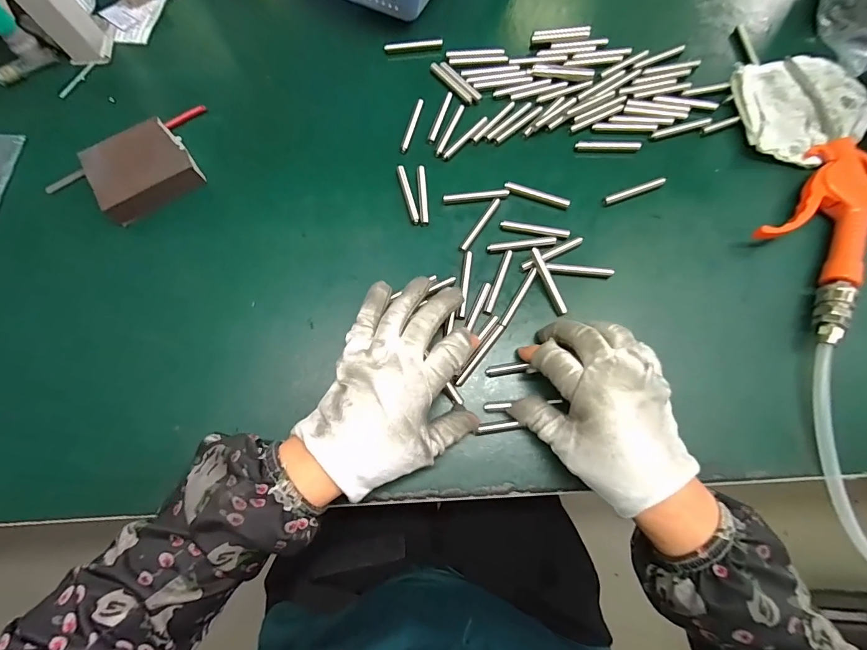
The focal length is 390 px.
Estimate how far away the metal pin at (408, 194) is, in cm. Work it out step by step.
Edge pixels: (398, 165), (416, 224)
True size ≈ 5.6 cm
Size in the image = √((416 - 398)² + (224 - 165)²) = 62 px
Distance = focal length · true size / size in the image = 390 · 5.6 / 62 = 35.2 cm
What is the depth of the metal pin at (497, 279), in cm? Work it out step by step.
Edge pixels: (510, 250), (487, 314)
True size ≈ 5.6 cm
Size in the image = √((510 - 487)² + (314 - 250)²) = 68 px
Distance = focal length · true size / size in the image = 390 · 5.6 / 68 = 32.1 cm
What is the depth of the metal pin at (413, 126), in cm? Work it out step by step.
Edge pixels: (421, 98), (401, 153)
True size ≈ 5.5 cm
Size in the image = √((421 - 401)² + (153 - 98)²) = 59 px
Distance = focal length · true size / size in the image = 390 · 5.5 / 59 = 36.4 cm
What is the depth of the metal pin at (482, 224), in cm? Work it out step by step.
Edge pixels: (499, 198), (462, 251)
True size ≈ 5.6 cm
Size in the image = √((499 - 462)² + (251 - 198)²) = 65 px
Distance = focal length · true size / size in the image = 390 · 5.6 / 65 = 33.6 cm
